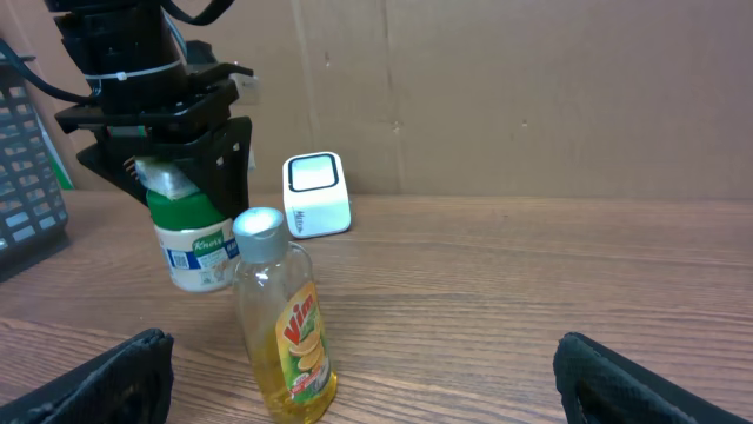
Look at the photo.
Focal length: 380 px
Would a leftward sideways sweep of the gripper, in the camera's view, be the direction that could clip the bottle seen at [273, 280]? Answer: Yes
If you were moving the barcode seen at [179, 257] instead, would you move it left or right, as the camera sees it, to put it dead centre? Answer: Right
